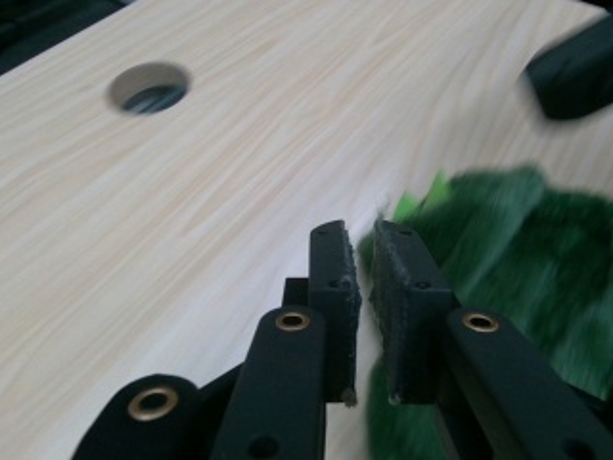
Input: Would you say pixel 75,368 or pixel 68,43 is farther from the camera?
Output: pixel 68,43
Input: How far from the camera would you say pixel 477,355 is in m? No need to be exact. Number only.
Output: 0.06
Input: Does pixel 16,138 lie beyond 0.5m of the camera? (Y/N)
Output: N.
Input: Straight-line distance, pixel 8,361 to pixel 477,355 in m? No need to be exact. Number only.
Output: 0.18
